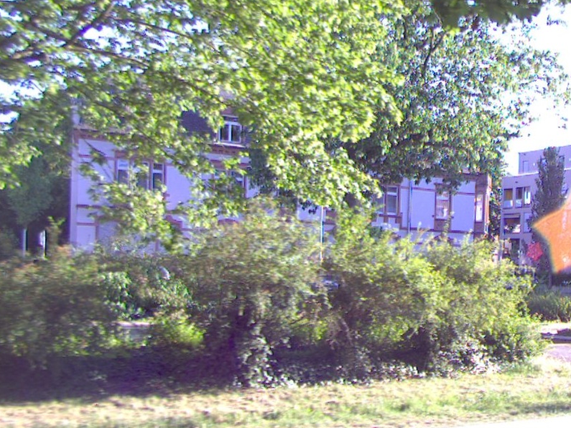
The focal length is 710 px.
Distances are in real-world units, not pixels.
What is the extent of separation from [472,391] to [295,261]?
243cm

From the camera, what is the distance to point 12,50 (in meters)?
6.48

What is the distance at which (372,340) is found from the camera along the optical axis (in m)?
9.78

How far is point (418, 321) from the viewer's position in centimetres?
988

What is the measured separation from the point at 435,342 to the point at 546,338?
2866mm

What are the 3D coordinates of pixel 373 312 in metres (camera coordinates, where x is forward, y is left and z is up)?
(9.18, -1.15, -1.24)

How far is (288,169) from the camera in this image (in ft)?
37.8

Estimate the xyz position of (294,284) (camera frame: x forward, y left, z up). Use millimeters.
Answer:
(8437, -120, -793)

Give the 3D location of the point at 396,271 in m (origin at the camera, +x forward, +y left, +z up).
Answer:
(8.99, -1.42, -0.71)

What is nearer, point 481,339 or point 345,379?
point 345,379

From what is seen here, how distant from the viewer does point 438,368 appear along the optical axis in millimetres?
8716

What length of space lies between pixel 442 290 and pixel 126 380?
4.51 m

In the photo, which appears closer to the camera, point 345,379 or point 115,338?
point 345,379

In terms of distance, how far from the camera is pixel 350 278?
910 centimetres

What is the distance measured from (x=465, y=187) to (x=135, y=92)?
150 feet

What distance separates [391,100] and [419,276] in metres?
2.25

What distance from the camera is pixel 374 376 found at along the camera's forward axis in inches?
318

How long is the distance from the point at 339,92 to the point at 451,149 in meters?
28.3

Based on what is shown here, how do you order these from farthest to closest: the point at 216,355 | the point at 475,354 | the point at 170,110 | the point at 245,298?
the point at 170,110 > the point at 475,354 > the point at 216,355 > the point at 245,298

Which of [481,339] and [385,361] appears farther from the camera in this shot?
[481,339]

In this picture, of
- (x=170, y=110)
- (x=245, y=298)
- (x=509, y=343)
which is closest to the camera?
(x=245, y=298)

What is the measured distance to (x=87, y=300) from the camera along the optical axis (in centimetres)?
804

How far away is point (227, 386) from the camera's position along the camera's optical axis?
7416mm
